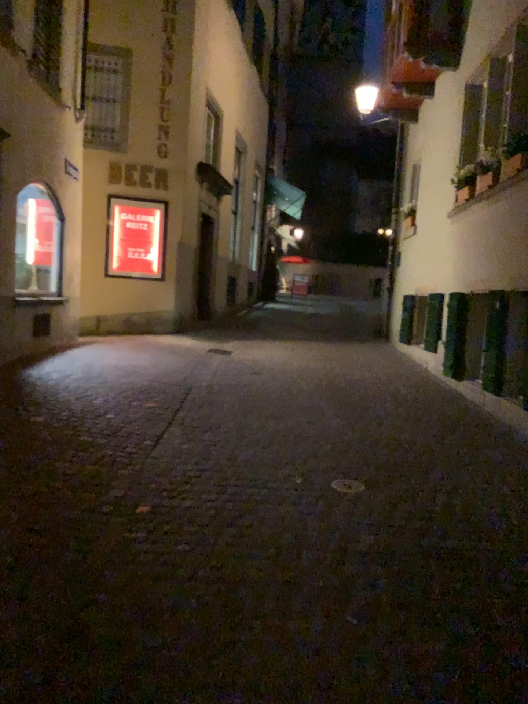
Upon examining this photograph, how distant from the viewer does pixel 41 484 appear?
332 cm

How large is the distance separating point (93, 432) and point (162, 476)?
3.40ft

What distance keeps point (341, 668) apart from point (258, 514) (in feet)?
4.18

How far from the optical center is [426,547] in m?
2.87

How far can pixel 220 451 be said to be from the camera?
4.21 m

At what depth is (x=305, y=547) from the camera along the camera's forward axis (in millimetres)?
2836

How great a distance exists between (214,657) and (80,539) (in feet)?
3.49

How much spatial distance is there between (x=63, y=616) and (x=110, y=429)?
94.9 inches

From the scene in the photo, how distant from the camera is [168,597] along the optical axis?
7.72ft

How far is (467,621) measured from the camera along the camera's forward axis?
7.45 feet

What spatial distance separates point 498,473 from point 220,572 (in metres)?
2.34

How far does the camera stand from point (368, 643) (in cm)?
210

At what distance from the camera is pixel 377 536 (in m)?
2.99

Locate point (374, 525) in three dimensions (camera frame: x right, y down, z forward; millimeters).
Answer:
(588, 958, 3119)

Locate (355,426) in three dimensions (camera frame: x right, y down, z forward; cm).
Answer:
(77, 69, 495)

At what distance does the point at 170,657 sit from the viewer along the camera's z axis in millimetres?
2002

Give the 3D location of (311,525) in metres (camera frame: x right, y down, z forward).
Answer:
(0.25, 0.95, 3.08)
